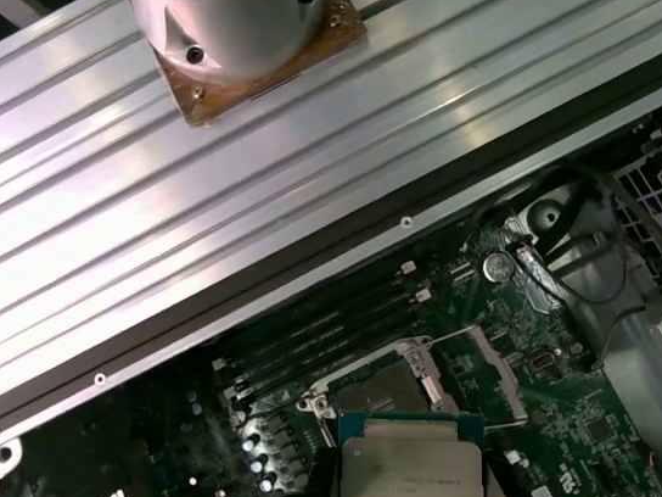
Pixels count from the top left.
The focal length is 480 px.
1. How far away does pixel <82, 82> sit from the point where this was shot (mm)? Digits only.
291
2. Depth estimate for the cpu at pixel <411, 478>, please. (in mm) Digits only.
135
3. Based on this photo, what's the distance between the cpu at pixel <411, 478> and pixel <17, 279> (mm)? Digits only.
260
4. Need depth of pixel <35, 397> from the camera. (in mm) Digits only.
254
5. From where this photo was taken, how far away is pixel <313, 191> (mm)? Digits only.
289
6. depth of pixel <17, 279>
(in mm) Digits only.
286
7. From this vantage point, how far off is pixel <341, 84> (mm)? Digits only.
295
8. Camera-to-pixel <69, 169> range (mm)? Digits only.
289
